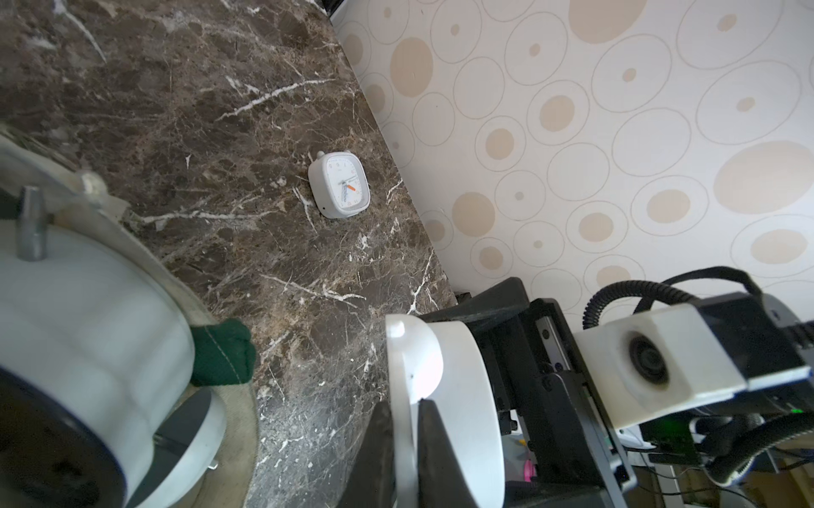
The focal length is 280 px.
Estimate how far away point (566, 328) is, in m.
0.177
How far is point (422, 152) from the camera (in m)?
0.683
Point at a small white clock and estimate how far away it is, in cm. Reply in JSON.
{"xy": [337, 178], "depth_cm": 42.6}
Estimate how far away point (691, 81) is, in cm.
44.0
